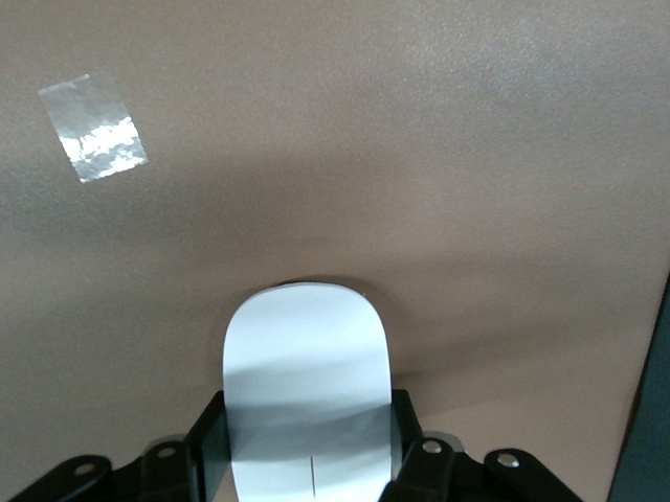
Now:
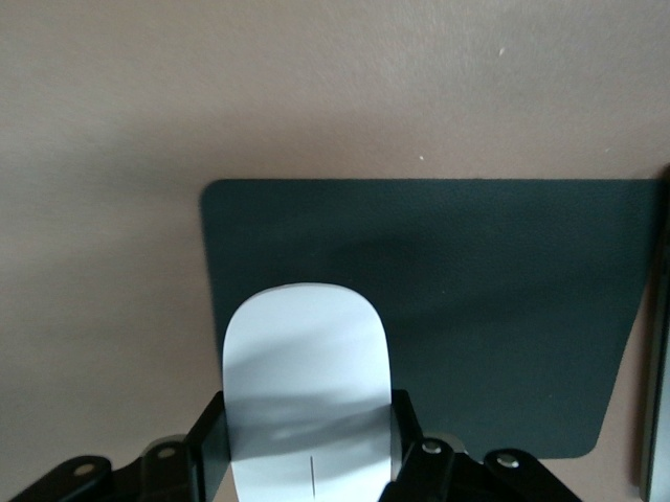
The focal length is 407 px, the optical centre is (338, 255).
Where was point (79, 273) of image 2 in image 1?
[518, 325]
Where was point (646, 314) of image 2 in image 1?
out of view
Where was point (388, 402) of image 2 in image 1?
on the gripper
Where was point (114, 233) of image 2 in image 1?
[575, 281]
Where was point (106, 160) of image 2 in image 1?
[599, 199]
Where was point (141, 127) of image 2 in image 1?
[651, 164]
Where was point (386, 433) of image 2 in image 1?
moved
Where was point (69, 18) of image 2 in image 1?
[627, 43]
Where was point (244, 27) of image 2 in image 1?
out of view
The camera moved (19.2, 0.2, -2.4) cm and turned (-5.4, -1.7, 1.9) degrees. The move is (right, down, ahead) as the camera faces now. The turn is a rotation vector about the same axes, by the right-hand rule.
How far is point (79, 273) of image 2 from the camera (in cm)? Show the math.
Same point in image 1: (518, 325)
Lens distortion: small
Without the rotation = (518, 325) rotated by (5.4, 1.7, -1.9) degrees = (532, 281)
Disparity in x = 532 - 79 = 453 px
Pixels from centre = 532 - 338 = 194 px
Depth = (focal length * move right - pixels from centre * move ahead) / disparity = (407 * 19.2 - 194 * (-2.4)) / 453 = (7814.4 - (-465.6)) / 453 = 8280 / 453 = 18.3 cm
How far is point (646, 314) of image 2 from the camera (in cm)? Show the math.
Same point in image 1: out of view, so can't triangulate
Depth by eye ≈ 20.3 cm
